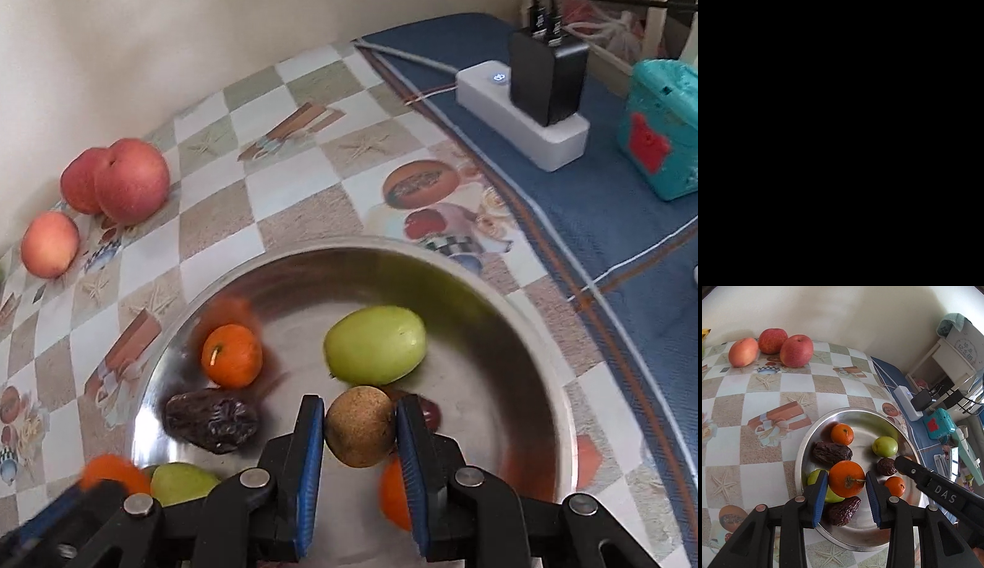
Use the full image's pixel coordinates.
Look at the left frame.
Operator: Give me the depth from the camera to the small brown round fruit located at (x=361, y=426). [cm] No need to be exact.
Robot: 11
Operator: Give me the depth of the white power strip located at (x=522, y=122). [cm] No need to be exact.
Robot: 23
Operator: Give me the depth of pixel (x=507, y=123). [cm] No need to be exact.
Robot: 25
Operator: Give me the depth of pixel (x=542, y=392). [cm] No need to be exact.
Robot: 14
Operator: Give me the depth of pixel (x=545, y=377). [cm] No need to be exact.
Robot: 14
